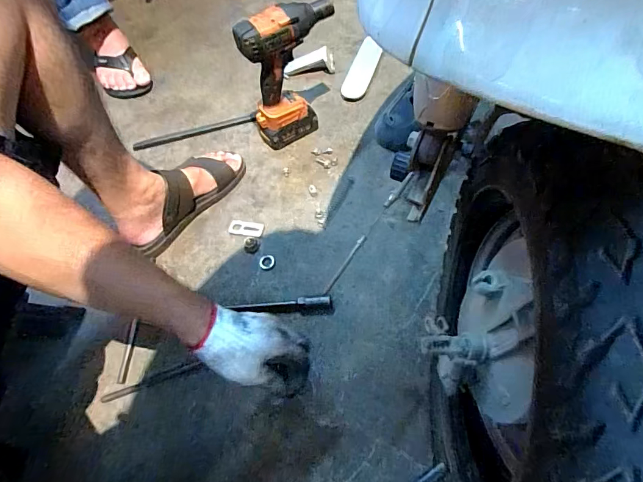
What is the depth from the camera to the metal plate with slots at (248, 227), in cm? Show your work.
Edge pixels: (228, 226), (263, 231)
Real size across the view ~ 6.2 cm
Apparent size = sqrt((263 - 228)**2 + (231 - 226)**2) = 35 px
Focal length ~ 400 px
Depth = focal length * real size / apparent size = 400 * 6.2 / 35 = 70.9 cm
